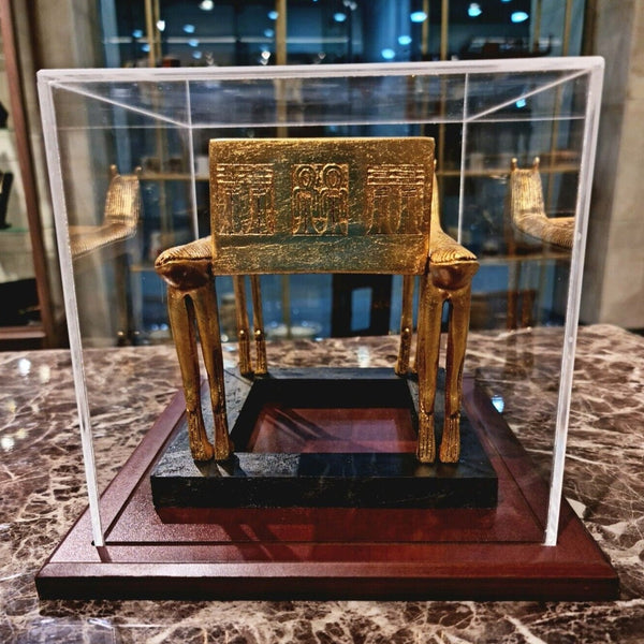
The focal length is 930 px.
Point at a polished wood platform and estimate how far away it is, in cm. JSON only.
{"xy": [333, 541], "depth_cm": 32.2}
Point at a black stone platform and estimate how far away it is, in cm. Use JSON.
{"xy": [324, 449], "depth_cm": 38.0}
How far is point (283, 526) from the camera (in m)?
0.331
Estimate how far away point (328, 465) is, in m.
0.345
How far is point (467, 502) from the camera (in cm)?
34.0
